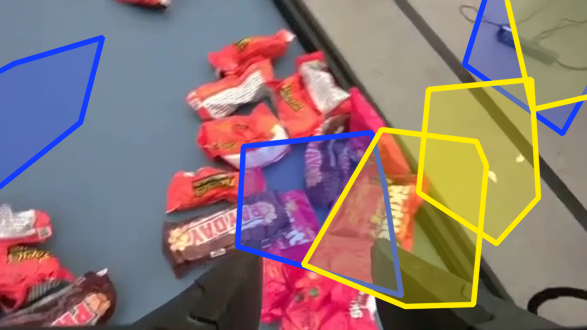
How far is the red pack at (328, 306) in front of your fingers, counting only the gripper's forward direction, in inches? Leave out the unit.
3.6

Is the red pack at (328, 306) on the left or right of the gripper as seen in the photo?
right

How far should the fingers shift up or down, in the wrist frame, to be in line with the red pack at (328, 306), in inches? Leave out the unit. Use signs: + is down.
+3.6

